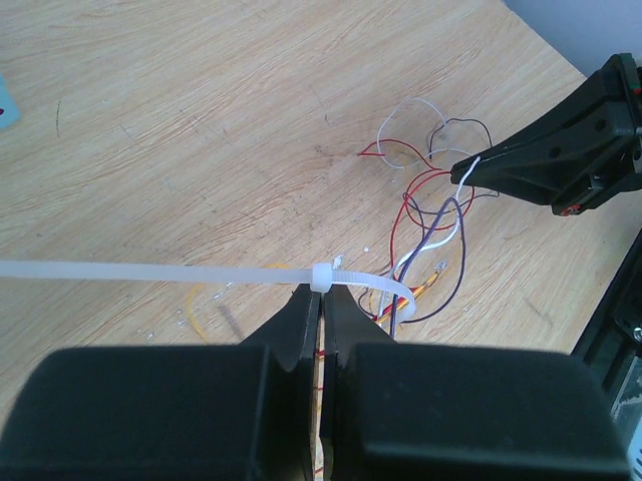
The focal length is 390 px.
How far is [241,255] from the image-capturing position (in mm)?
372

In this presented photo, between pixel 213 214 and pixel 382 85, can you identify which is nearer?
pixel 213 214

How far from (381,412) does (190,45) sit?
500 mm

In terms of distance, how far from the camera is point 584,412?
3.0cm

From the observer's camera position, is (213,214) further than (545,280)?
No

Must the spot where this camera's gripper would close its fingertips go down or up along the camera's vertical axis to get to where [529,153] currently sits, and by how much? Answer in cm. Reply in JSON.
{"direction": "up", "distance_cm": 8.2}

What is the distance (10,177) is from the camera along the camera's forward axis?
1.129ft

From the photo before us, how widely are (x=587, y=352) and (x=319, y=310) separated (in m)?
0.45

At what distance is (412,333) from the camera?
386mm

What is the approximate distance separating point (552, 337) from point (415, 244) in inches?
7.14

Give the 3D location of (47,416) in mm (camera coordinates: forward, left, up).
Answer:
(31, 22, -14)

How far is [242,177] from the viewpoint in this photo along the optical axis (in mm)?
401

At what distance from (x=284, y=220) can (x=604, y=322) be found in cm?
38.5

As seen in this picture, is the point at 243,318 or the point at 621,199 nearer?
the point at 243,318

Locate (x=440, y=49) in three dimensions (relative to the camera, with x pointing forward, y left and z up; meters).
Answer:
(0.546, -0.167, 0.269)

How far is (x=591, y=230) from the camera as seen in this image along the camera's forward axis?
496 mm

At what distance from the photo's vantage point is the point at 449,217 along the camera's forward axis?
0.45m

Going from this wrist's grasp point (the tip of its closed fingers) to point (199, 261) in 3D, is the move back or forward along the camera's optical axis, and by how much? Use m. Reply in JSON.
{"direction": "forward", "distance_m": 0.211}

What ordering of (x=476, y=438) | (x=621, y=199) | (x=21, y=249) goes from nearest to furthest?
(x=476, y=438)
(x=21, y=249)
(x=621, y=199)

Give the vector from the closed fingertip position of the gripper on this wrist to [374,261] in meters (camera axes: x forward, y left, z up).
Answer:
(0.255, -0.061, -0.002)

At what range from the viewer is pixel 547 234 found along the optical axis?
475 mm

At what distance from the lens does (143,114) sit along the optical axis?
398 mm

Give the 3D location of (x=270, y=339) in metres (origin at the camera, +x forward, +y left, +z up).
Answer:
(0.084, 0.011, -0.021)

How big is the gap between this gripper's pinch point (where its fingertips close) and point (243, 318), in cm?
21.8

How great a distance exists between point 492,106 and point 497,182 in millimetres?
264

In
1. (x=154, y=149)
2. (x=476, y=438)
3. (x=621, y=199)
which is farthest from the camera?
(x=621, y=199)

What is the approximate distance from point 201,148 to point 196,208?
6.8cm
